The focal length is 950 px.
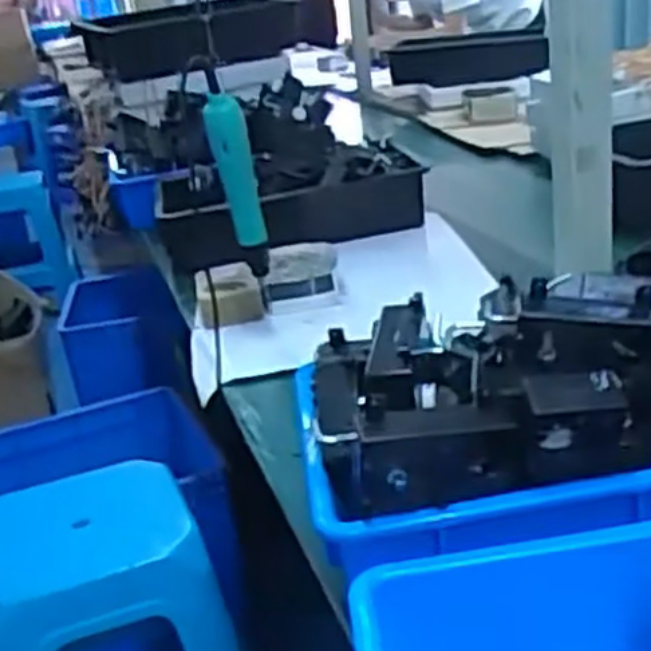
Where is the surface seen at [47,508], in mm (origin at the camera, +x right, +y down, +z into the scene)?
(-413, 273, 1405)

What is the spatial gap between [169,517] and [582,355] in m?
0.811

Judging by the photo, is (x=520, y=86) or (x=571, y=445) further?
(x=520, y=86)

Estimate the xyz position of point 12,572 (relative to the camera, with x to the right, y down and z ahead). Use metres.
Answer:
(-0.422, 0.334, 1.268)

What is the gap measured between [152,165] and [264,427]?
0.958 meters

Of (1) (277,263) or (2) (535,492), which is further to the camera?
(1) (277,263)

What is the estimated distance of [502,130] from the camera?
7.481ft

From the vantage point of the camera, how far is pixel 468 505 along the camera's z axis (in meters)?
0.599

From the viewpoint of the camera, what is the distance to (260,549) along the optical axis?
5.504 feet

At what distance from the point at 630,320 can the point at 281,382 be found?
0.466 meters

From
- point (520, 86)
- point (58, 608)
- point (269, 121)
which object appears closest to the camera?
point (58, 608)

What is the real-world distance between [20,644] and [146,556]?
0.659 feet

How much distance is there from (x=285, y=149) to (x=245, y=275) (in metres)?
0.493

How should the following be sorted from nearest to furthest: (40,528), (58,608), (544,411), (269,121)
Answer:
(544,411) → (58,608) → (40,528) → (269,121)

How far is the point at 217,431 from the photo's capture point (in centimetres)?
169.9

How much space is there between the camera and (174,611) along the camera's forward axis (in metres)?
1.254

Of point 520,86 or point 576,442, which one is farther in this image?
point 520,86

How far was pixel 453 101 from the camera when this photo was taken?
248.5 cm

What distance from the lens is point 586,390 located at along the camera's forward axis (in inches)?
23.08

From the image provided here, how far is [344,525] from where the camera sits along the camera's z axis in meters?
0.599

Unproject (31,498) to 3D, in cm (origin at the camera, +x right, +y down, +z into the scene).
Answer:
(-44.6, 26.4, 143.6)

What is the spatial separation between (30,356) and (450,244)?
3.919ft

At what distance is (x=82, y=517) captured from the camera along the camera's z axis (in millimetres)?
1360
